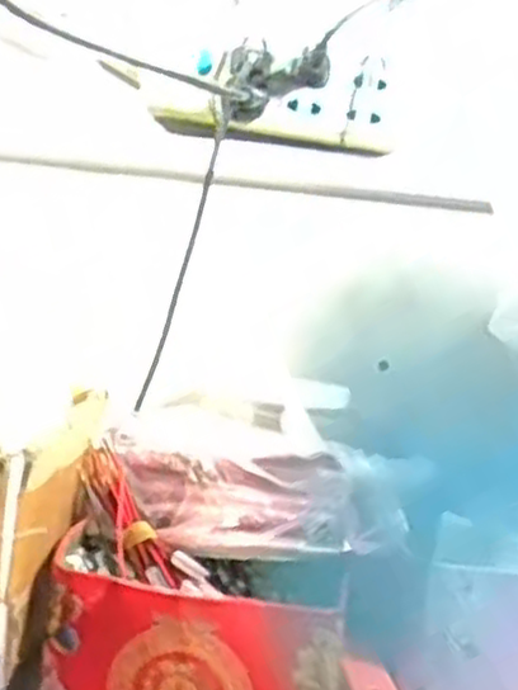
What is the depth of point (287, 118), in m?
0.64
